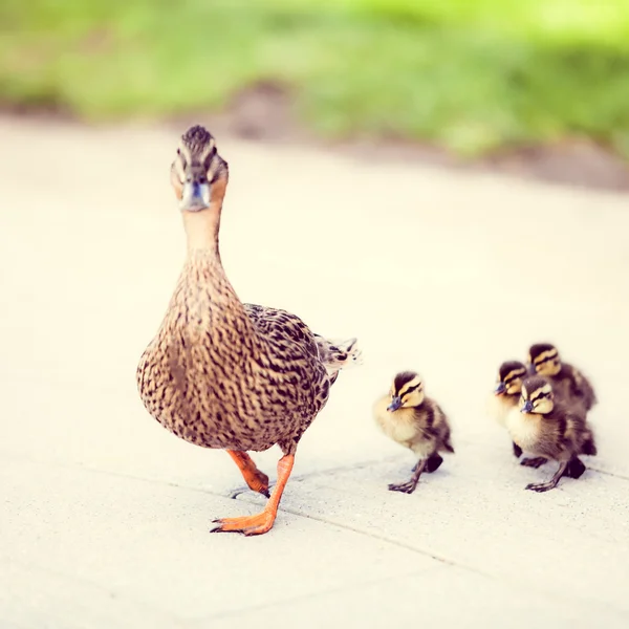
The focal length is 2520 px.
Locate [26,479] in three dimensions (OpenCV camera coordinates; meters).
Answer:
(-1.12, 0.65, 9.84)

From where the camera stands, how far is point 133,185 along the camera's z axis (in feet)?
68.3

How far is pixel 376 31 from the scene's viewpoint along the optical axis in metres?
28.0

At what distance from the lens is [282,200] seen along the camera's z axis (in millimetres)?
19891

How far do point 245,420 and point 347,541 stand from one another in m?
0.62

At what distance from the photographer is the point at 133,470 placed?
1021 cm

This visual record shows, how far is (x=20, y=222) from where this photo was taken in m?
18.5

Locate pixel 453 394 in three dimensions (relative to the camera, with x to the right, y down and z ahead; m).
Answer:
(0.68, 0.39, 12.25)

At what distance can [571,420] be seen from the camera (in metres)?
10.3

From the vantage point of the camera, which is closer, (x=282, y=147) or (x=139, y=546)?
(x=139, y=546)

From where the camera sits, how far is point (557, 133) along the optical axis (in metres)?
22.3

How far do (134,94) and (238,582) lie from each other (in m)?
18.0

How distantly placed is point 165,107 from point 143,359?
16.5 m

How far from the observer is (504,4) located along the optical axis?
104 feet

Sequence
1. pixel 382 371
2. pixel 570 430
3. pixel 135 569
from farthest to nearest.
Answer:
pixel 382 371, pixel 570 430, pixel 135 569

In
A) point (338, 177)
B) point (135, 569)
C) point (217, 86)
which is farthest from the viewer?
point (217, 86)

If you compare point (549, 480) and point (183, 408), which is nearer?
point (183, 408)

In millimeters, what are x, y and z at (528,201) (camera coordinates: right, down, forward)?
(1670, -878, 19609)

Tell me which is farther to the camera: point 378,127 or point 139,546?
point 378,127

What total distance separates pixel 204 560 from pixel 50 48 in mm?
20504

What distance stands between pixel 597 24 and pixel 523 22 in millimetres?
852

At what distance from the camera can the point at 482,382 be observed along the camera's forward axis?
1267cm

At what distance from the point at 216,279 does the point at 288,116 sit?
15.8 meters
